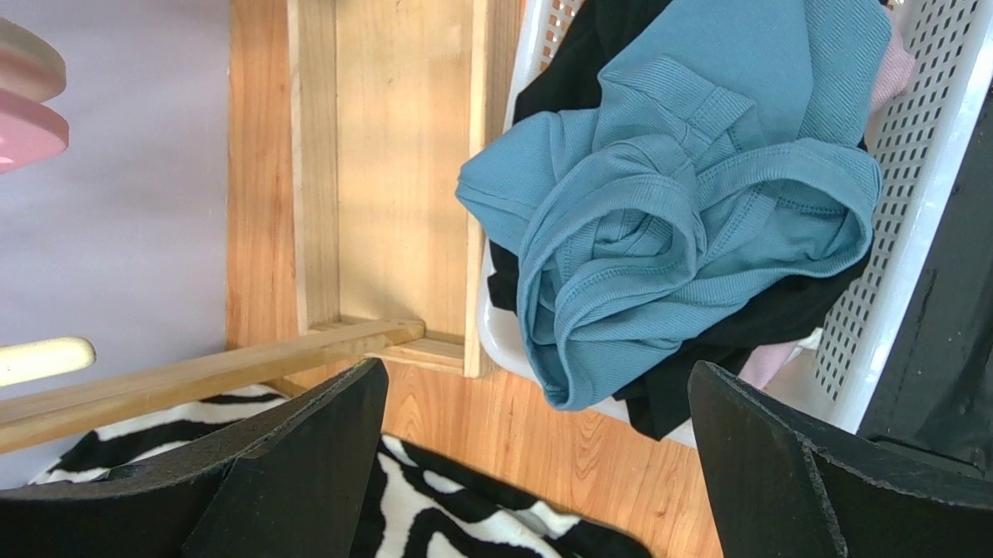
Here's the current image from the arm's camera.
Were the photo reflected across its vertical midline, where would the blue garment at (675, 196) end up, right or left?
=> left
Someone facing the camera is told to glance toward the blue garment at (675, 196). With 12 o'clock straight ahead, should they glance nearer 3 o'clock or 9 o'clock?
=> 9 o'clock
If x were measured leftward from the right edge, which of the white basket at (955, 30) and the image centre would have the higher x, the object or the centre?
=> the centre
